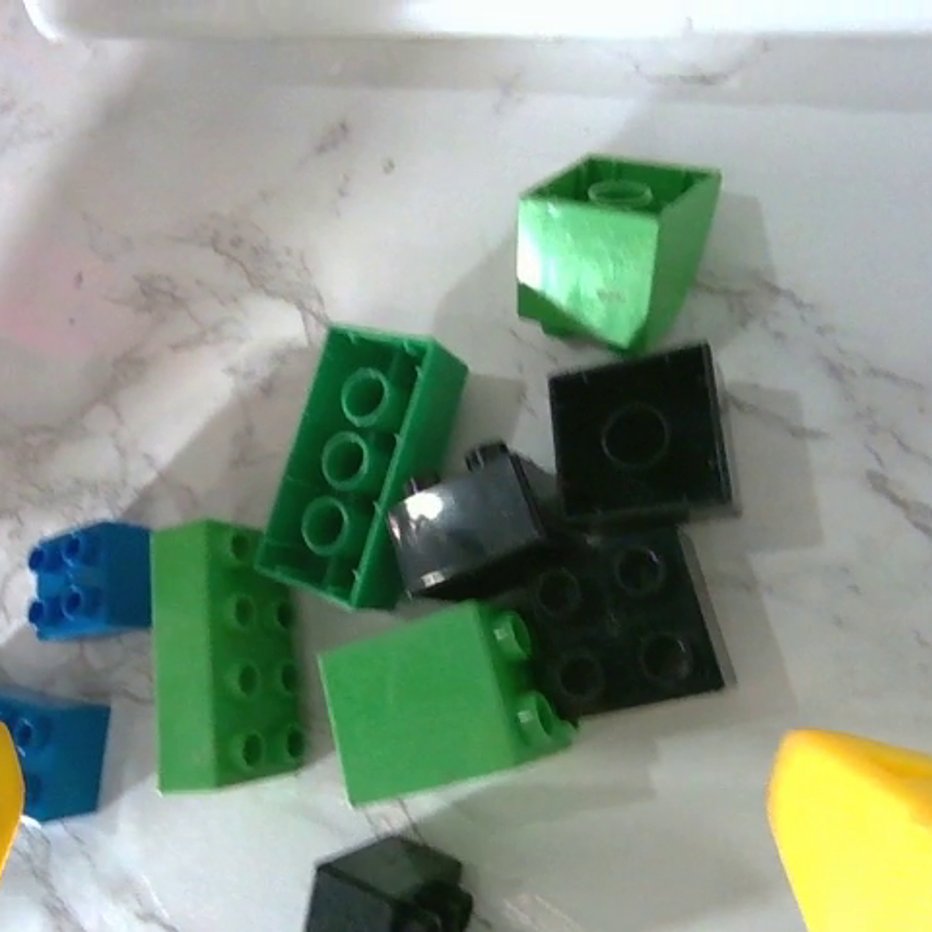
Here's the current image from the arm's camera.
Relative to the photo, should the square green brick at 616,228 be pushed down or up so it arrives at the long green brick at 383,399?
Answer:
Down.
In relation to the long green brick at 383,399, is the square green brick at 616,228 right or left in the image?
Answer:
Right.
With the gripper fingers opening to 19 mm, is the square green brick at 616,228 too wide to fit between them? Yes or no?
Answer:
Yes.
